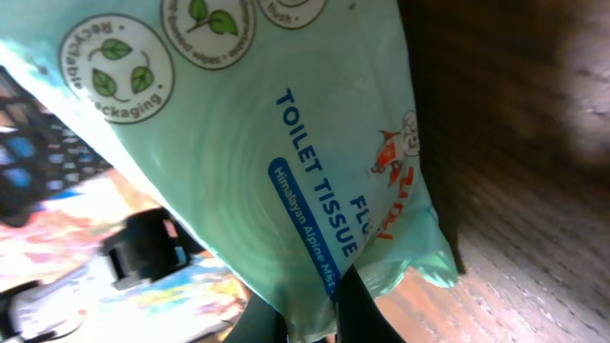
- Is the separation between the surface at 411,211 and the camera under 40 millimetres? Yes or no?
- No.
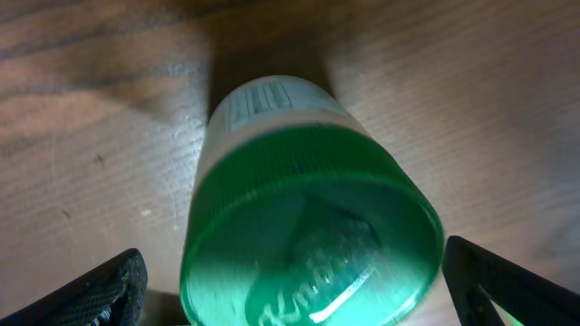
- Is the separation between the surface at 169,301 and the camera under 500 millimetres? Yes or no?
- Yes.
